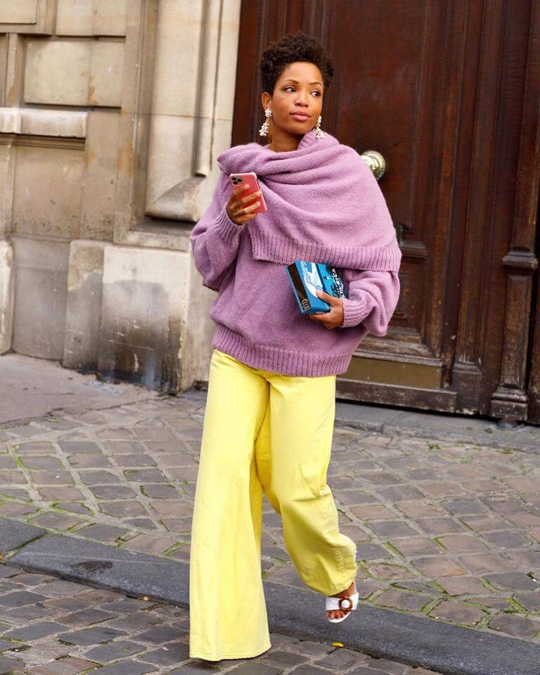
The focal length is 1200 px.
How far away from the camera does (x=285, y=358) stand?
359cm

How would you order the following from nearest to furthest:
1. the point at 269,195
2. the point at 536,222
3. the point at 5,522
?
the point at 269,195 → the point at 5,522 → the point at 536,222

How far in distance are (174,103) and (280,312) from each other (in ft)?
12.9

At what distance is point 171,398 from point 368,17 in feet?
8.33

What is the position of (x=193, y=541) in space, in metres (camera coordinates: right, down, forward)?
(-0.23, 0.62, 3.64)

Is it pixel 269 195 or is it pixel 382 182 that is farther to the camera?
pixel 382 182

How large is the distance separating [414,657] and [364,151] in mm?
3963

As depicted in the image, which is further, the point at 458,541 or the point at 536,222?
the point at 536,222

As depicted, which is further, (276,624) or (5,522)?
(5,522)

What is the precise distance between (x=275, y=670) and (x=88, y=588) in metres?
0.93

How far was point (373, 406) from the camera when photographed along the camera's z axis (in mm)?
7172

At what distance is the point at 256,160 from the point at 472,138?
349cm

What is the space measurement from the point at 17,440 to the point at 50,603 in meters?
2.13

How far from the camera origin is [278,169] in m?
3.59

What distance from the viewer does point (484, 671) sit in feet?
11.9

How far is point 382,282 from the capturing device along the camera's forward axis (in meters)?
3.62

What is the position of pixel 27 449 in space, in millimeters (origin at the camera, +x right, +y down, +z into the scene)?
(-1199, 555, 5934)

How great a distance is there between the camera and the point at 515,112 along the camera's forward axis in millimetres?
6754

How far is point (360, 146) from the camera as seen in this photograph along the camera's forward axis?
712 cm

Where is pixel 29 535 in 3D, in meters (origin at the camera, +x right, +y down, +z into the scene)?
(-0.94, 0.77, 4.68)

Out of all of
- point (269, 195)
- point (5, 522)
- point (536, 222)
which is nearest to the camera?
point (269, 195)

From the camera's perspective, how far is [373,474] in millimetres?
5863

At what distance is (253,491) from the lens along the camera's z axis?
3754mm
